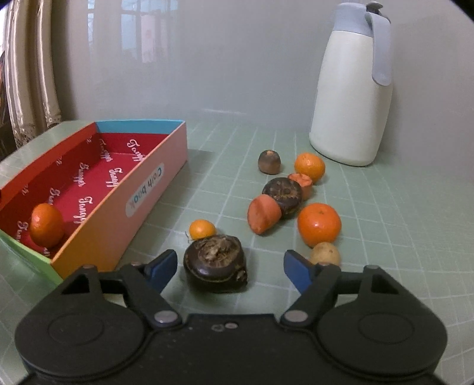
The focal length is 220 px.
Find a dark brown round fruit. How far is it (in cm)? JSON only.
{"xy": [269, 159], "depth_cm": 27.7}
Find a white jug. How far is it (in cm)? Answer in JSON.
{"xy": [354, 83], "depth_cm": 24.6}
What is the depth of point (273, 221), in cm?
19.3
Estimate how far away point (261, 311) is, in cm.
14.2
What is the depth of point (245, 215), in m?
0.223
